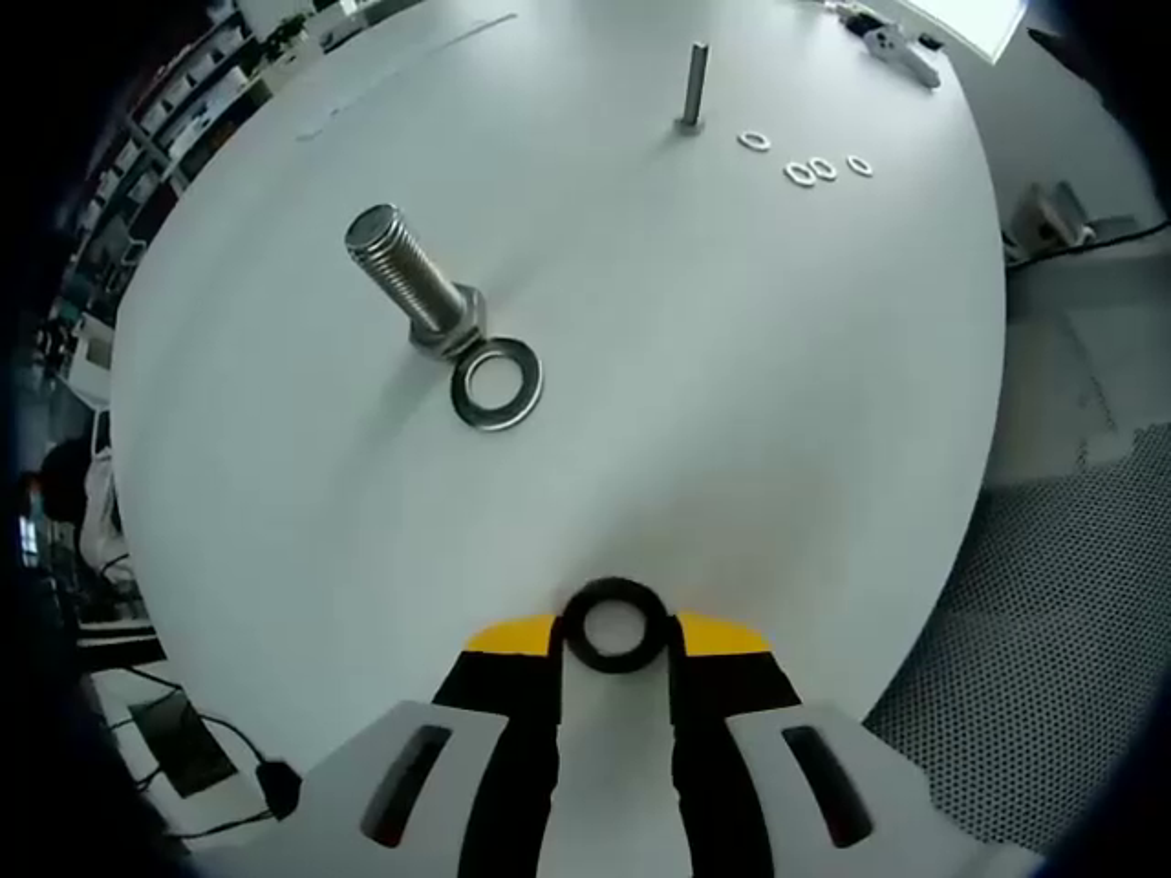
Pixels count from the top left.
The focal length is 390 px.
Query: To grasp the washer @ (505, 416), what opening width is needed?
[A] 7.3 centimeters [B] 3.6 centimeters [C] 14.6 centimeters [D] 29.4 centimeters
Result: B
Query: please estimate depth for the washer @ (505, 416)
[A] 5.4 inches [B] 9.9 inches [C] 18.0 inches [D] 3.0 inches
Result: A
